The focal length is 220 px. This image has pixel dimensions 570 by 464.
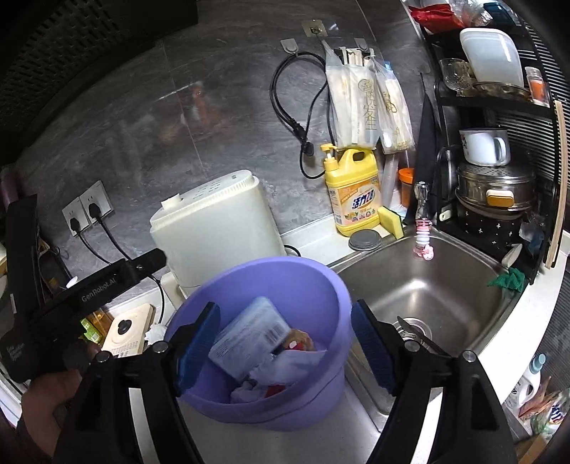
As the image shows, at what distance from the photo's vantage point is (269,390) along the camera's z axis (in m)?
0.200

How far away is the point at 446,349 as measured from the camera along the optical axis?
0.344 metres

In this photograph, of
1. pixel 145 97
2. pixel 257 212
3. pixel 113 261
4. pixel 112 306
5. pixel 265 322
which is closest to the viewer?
pixel 265 322

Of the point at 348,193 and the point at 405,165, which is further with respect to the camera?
the point at 405,165

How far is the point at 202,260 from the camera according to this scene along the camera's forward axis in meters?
0.306

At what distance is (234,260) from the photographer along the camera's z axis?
319 mm

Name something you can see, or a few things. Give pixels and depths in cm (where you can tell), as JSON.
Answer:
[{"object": "black dish rack", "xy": [495, 105]}, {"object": "steel sink", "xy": [428, 286], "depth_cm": 48.4}, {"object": "clear wipes pack", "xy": [249, 332]}, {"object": "purple plastic basin", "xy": [322, 286], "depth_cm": 22.5}]

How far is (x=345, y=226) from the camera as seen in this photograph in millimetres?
542

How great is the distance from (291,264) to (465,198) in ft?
1.429

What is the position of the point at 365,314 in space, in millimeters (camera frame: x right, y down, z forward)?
(39, 34, 99)

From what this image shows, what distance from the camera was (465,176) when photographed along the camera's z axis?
1.167ft

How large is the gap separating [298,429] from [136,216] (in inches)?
21.72

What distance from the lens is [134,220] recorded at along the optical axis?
0.454m

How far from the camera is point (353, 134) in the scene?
0.451 meters

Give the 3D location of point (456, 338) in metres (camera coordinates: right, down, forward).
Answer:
(0.387, 0.212, 0.347)

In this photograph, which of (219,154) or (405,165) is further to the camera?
(405,165)

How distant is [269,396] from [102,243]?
1.847 ft

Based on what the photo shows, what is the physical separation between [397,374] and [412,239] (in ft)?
1.648
